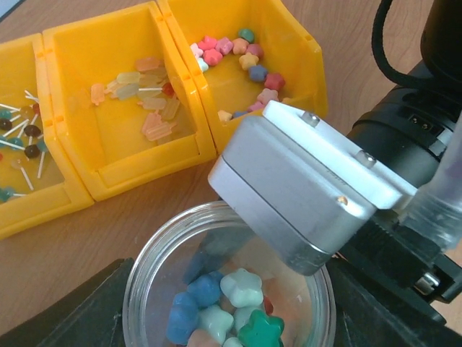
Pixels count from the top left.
real distance the yellow bin located at 138,29 to the yellow plastic compartment tray located at 292,52: 6.7 inches
object width the yellow bin located at 138,29: 4.8 inches
